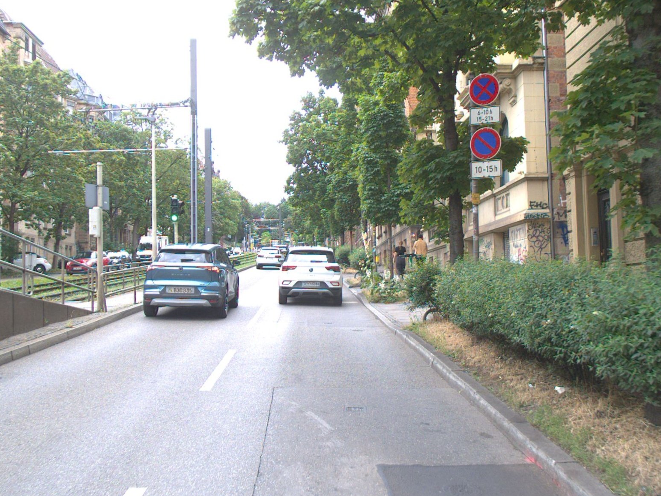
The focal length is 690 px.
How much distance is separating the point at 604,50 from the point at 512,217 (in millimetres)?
13231

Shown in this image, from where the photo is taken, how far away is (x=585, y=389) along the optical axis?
234 inches

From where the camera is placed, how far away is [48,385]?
7.58 meters

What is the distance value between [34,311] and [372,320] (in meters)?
7.01

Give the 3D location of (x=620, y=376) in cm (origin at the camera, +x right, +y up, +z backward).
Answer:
(189, -80, -454)

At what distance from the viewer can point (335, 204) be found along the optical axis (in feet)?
143

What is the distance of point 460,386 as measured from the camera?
25.1 ft

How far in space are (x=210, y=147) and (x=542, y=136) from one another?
21615mm

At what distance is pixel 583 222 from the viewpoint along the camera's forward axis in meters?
13.6

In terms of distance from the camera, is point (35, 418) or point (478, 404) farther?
point (478, 404)

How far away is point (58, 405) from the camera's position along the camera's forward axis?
21.9 ft

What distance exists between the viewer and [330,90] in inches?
465

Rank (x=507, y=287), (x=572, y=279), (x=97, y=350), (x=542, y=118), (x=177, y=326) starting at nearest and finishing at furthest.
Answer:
(x=572, y=279), (x=507, y=287), (x=97, y=350), (x=177, y=326), (x=542, y=118)

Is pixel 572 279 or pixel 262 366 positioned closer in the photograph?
pixel 572 279

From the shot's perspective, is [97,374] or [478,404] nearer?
[478,404]

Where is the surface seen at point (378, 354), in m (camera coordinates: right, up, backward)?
(0.69, -1.48, -10.11)

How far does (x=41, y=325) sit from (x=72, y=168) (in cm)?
3512

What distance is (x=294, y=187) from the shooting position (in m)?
46.8

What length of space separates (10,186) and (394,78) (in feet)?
124

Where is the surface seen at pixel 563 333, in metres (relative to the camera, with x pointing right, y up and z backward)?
(1.84, -0.65, -5.49)

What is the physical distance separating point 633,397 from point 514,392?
1.24 metres

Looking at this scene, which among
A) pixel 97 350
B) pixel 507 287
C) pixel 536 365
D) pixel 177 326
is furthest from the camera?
pixel 177 326

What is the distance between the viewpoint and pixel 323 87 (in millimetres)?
11676
